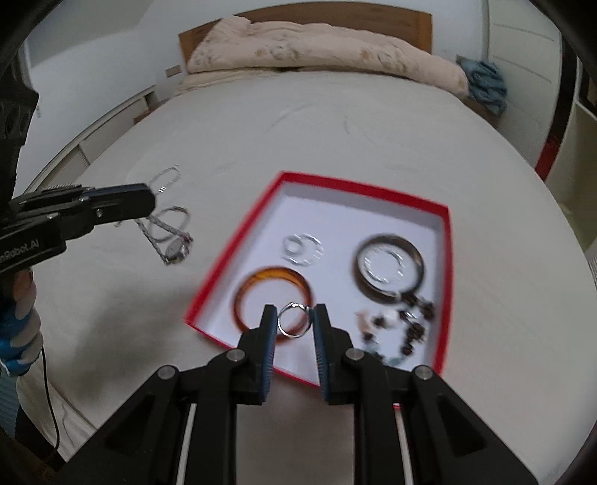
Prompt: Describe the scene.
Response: A shallow white tray with a red rim sits on a bed with a pale cover, holding bangles, silvery rings or hoops and a beaded piece of jewelry. A black gripper holds a silvery ring over the tray, and more silvery jewelry lies on the bed to the left near another black device. Folded bedding rests against the headboard in the background.

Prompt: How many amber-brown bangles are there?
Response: There is one amber-brown bangle.

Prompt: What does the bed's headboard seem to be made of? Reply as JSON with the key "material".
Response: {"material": "wood"}

Prompt: depth from camera for the red box seen at column 358, row 187
A rough figure will do.
Response: 24 centimeters

